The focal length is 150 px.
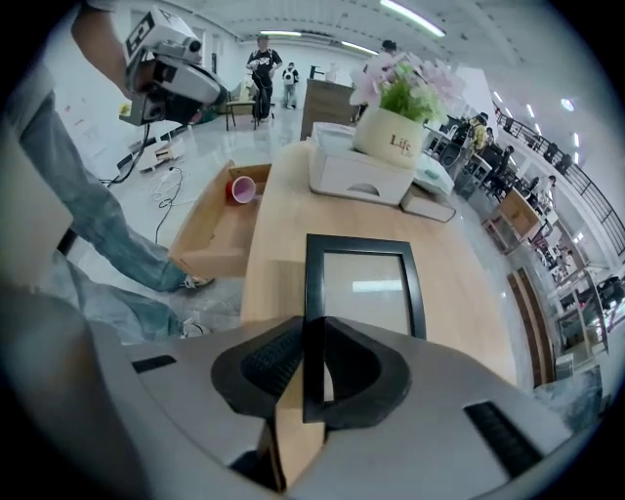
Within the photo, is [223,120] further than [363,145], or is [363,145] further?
[223,120]

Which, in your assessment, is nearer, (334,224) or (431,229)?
(334,224)

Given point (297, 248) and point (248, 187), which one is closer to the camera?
point (297, 248)

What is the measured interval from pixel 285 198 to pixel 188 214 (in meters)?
0.221

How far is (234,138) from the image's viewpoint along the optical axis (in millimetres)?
1623

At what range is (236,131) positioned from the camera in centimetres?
183.7

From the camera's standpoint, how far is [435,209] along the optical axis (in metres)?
0.284

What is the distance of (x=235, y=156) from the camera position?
1.276 meters

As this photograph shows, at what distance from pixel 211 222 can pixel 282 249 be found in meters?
0.267

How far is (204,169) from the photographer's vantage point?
3.519 ft

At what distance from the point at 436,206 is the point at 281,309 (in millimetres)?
369

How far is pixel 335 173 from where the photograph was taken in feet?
0.796

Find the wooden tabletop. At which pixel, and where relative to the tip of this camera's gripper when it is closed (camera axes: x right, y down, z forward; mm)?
[284, 215], offset (-42, -98, 124)

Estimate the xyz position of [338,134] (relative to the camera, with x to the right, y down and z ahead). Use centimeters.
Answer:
(5.4, -25.8, 30.2)

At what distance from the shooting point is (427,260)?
0.224m

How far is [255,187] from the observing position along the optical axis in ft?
1.338

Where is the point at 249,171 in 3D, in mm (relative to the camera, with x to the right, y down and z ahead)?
(-214, -235, 432)

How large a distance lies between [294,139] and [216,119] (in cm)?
248.4
